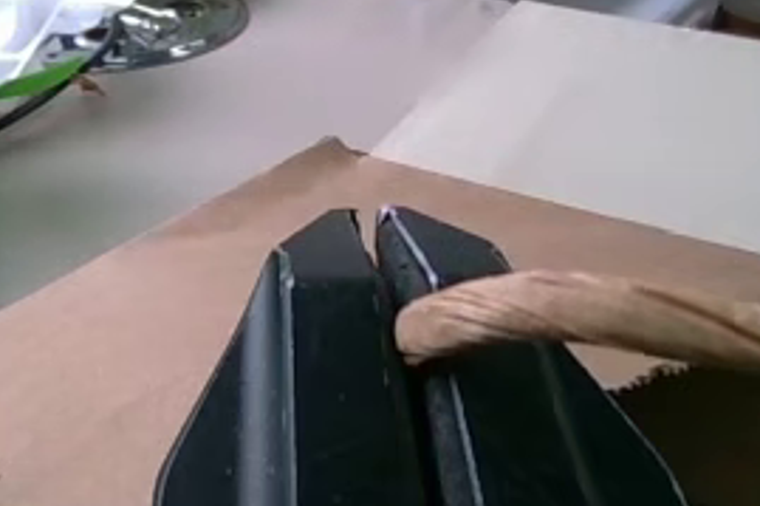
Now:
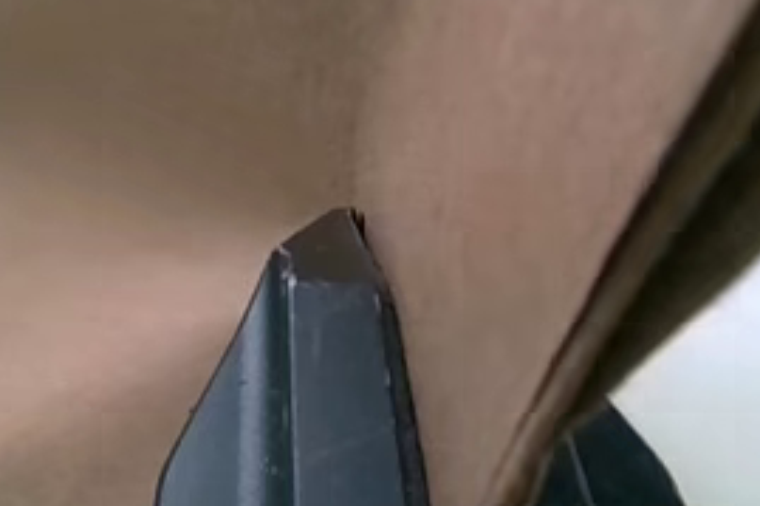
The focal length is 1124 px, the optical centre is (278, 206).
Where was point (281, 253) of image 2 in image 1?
on the gripper
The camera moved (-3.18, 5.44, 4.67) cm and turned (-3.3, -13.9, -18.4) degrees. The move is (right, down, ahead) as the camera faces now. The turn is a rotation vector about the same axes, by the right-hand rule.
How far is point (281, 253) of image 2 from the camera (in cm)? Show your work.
Match in image 1: it moves with the camera, so can't triangulate
Estimated depth ≈ 8.1 cm
